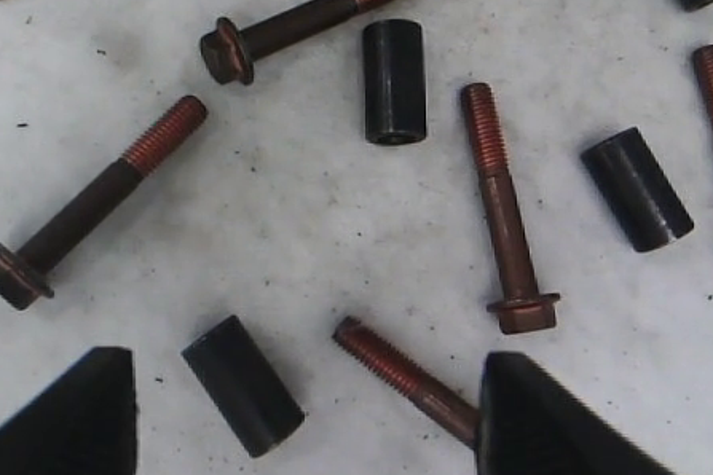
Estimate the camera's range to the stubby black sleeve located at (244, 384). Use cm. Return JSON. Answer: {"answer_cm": 20.2}
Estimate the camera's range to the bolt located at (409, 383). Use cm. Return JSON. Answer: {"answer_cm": 21.3}
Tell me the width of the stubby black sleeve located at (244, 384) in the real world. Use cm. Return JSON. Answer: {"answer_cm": 1.7}
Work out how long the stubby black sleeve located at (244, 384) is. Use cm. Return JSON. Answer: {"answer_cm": 3.3}
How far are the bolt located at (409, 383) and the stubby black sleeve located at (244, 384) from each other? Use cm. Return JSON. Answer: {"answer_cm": 4.5}
